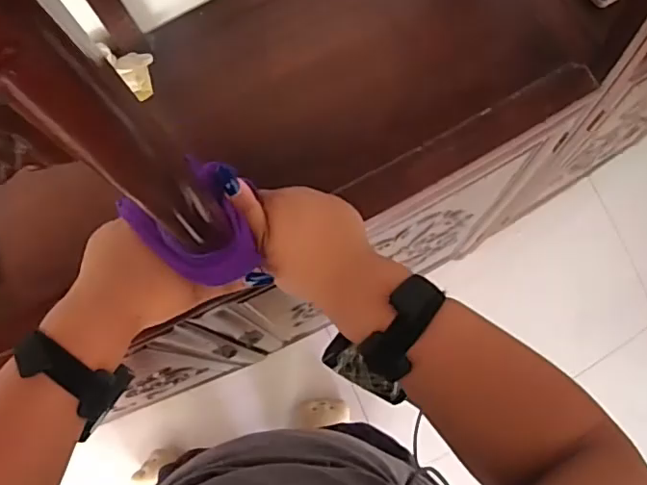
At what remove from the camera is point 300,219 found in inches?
16.13

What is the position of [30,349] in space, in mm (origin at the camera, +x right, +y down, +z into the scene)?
(-184, 71, 343)

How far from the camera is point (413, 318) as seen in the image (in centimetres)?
37.1

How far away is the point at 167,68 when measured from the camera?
0.592 metres

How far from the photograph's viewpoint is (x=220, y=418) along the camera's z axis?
1.377 m

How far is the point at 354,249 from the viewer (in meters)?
0.396

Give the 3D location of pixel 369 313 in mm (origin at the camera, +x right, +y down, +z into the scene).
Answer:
(31, 46, 387)

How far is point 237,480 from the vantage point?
1.321ft

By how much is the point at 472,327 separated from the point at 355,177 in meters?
0.210

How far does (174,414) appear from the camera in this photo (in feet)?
4.663

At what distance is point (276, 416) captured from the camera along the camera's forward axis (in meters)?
1.298

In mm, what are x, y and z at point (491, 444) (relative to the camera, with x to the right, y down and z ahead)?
(113, 125, 353)

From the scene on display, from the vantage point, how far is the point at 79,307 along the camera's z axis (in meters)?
0.363
